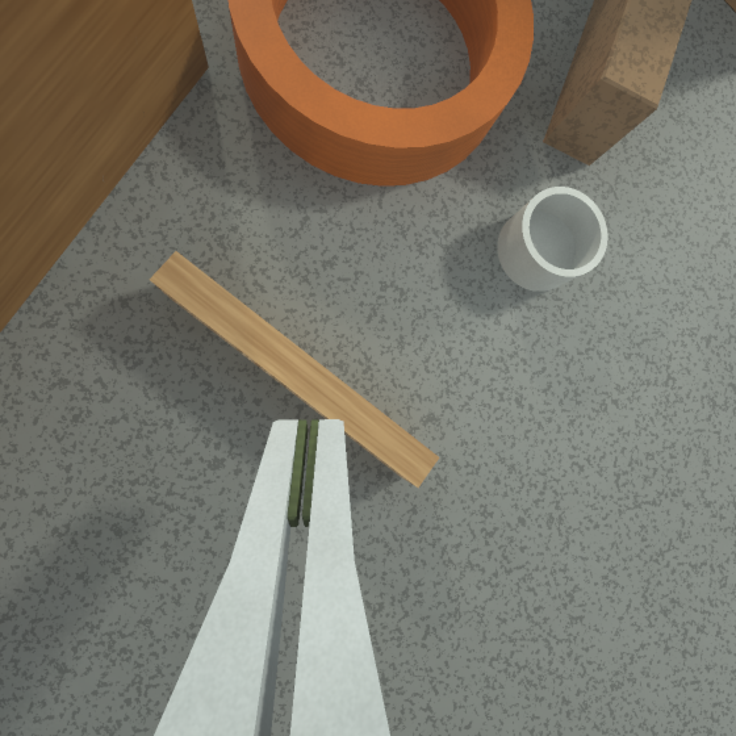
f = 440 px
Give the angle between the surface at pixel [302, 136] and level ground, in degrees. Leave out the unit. 90
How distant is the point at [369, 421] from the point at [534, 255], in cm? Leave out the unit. 7.9
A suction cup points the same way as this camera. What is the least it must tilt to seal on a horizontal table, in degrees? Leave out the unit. 11
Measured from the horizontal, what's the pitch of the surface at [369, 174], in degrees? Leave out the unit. 90
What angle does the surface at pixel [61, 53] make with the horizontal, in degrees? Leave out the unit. 90
